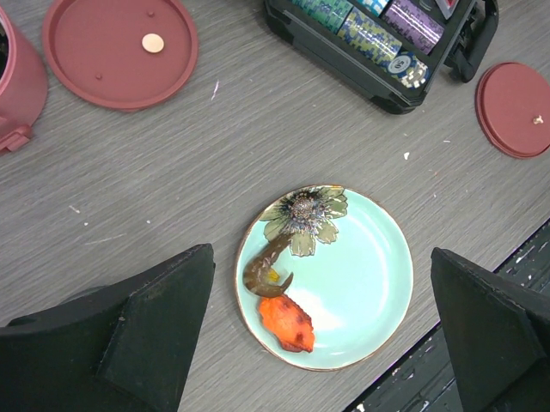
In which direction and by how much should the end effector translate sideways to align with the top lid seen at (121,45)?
21.2 centimetres to the left.
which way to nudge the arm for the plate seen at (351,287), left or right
Right.
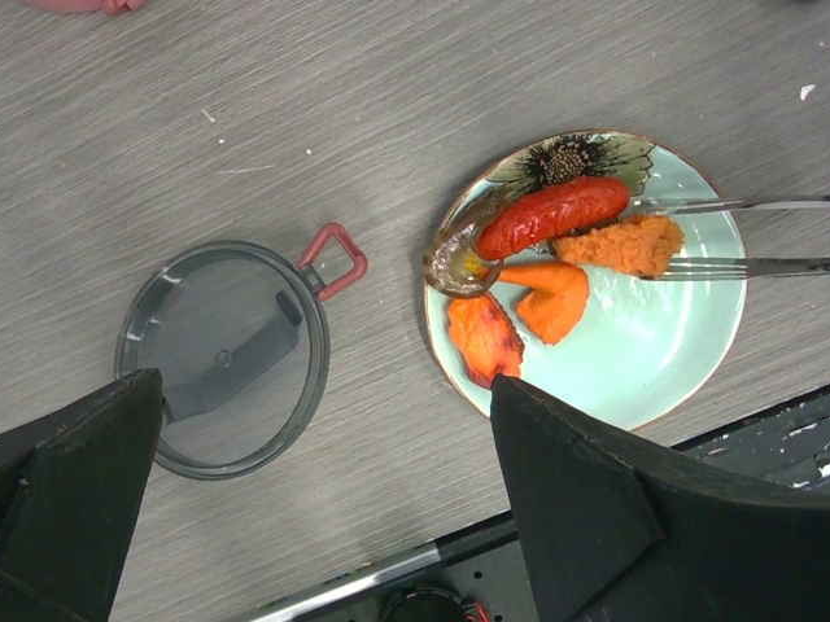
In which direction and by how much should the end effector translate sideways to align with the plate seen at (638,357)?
20.5 centimetres to the right.
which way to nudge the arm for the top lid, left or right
Left.
